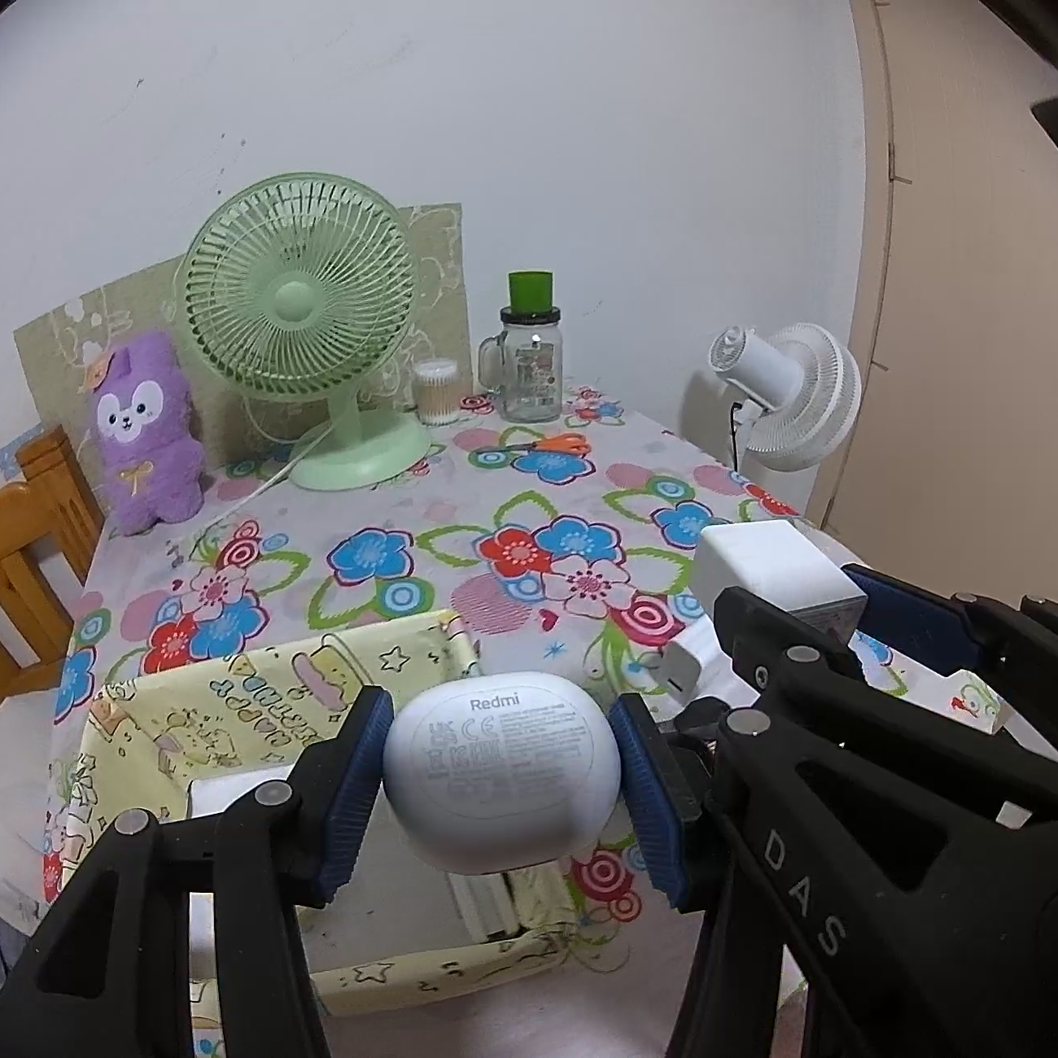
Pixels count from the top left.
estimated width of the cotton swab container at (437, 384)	6.2 centimeters.
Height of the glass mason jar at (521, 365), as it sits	12.1 centimeters.
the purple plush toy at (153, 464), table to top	18.6 centimeters.
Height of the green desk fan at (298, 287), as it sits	30.5 centimeters.
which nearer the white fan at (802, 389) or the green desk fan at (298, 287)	The green desk fan.
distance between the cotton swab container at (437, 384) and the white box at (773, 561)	53.1 centimeters.
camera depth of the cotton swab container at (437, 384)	58.6 centimeters.
